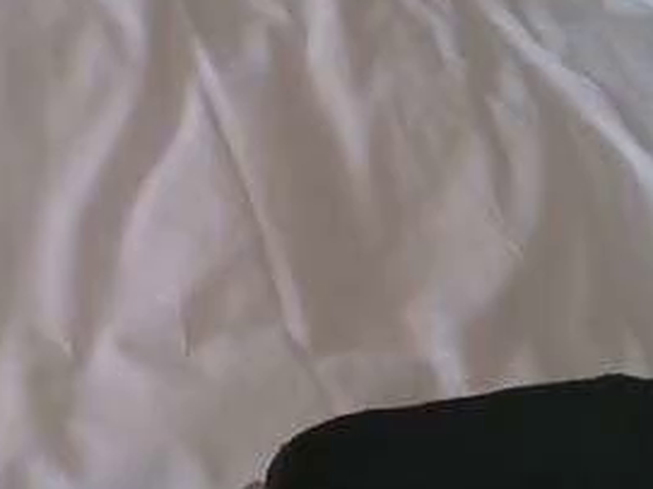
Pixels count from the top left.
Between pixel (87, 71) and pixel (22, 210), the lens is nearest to pixel (22, 210).
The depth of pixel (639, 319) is 603 mm.
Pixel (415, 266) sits 543 mm from the camera.
